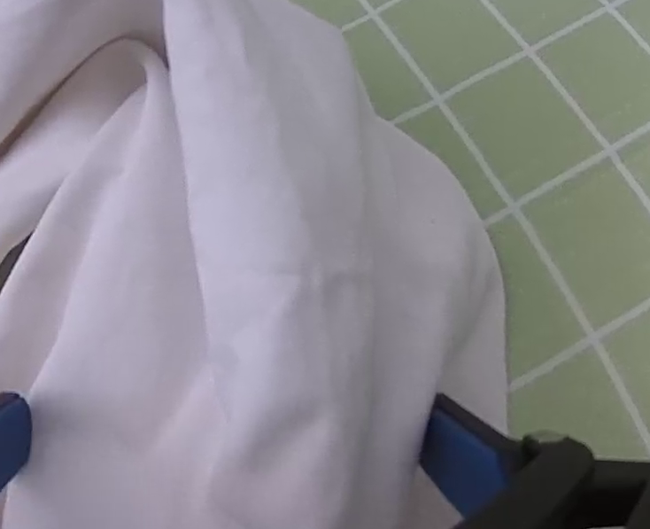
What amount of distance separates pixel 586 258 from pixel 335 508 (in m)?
0.123

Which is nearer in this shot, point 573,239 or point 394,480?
point 394,480

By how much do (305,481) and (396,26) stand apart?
0.601ft

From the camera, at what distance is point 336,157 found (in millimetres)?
120

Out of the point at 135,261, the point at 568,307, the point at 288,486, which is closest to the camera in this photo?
the point at 288,486

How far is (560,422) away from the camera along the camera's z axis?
17.7 centimetres

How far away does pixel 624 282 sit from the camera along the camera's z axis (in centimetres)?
18.5

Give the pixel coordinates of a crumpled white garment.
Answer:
(127, 192)

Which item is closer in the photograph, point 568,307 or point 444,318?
point 444,318

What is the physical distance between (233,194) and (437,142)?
12.4cm

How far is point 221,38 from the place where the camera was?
0.359 feet

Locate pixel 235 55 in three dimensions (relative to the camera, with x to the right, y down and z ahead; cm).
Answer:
(-1.5, -3.6, 10.9)

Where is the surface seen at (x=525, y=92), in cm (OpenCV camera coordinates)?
(7.0, -5.8, 21.3)

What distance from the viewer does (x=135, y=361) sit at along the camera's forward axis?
0.122 metres

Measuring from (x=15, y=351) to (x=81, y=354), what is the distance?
0.083ft

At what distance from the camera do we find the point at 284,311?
0.341 ft

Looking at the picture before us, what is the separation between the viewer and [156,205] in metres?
0.128

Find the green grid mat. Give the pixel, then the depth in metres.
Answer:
(614, 24), 0.214 metres

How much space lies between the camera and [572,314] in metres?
0.187
